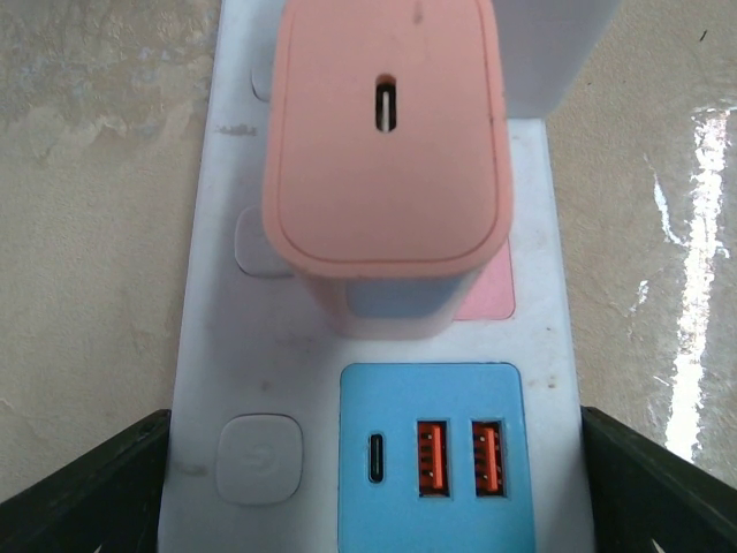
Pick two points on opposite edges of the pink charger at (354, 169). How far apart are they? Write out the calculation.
Physical size ≈ 2.7 cm
Endpoints: (266, 169), (510, 169)
Size in the image = 510 − 266 = 244 px
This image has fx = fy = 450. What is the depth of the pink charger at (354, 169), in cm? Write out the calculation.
Depth = focal length × physical size / size in the image = 450 × 2.7 / 244 = 5.0 cm
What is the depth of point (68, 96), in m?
0.188
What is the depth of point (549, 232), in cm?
9.1
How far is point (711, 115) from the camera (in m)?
0.142
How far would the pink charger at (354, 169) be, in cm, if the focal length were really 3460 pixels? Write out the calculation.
Depth = focal length × physical size / size in the image = 3460 × 2.7 / 244 = 38.3 cm
